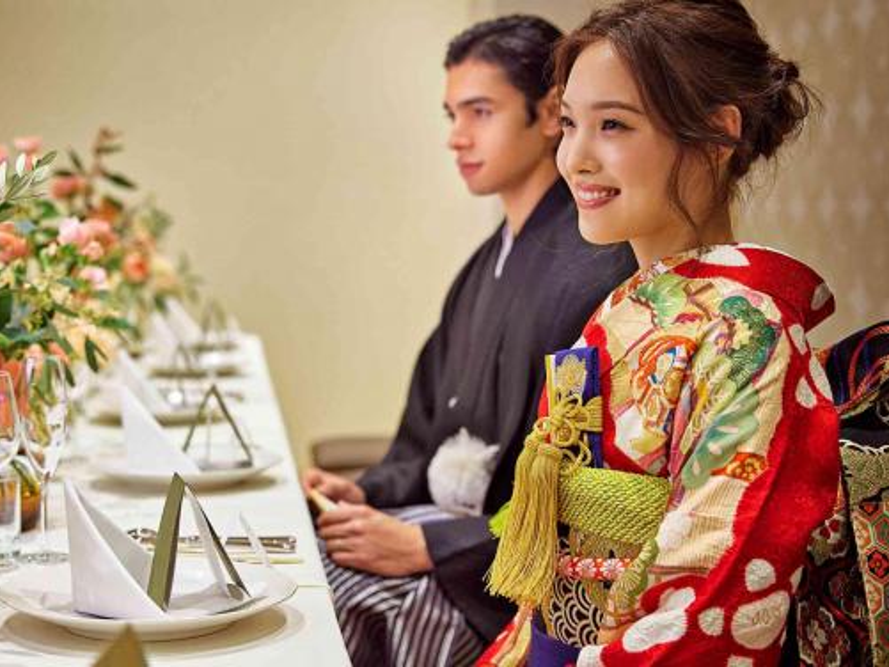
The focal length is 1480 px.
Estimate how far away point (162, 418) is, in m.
2.97
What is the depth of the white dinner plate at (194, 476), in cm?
214.6
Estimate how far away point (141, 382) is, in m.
2.97
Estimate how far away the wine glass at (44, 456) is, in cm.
171.5
